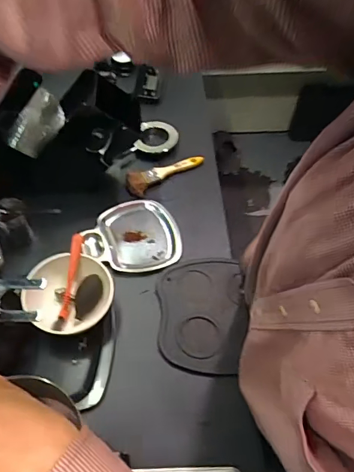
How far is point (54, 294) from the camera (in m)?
0.670
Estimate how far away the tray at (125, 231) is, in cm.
79.5
